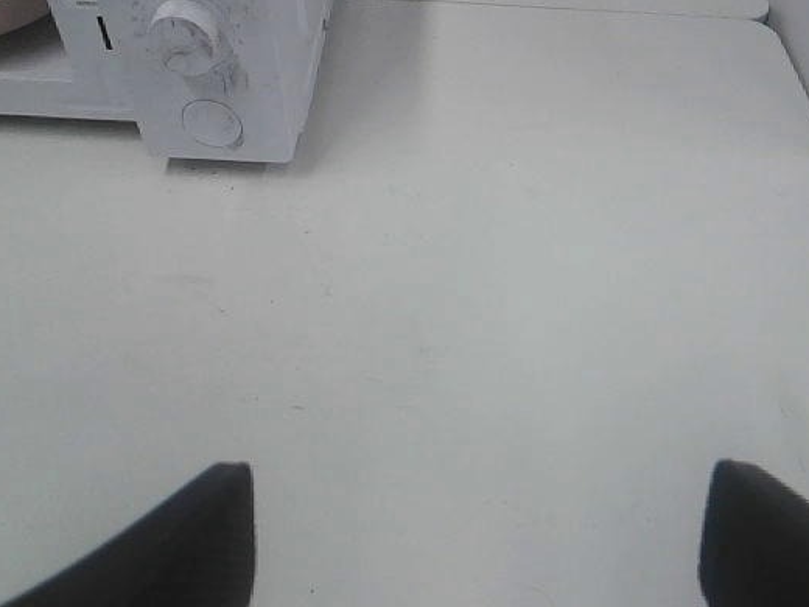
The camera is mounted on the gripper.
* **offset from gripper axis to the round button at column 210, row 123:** Left 0.159 metres / up 0.011 metres.
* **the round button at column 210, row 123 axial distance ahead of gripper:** 0.395 metres.
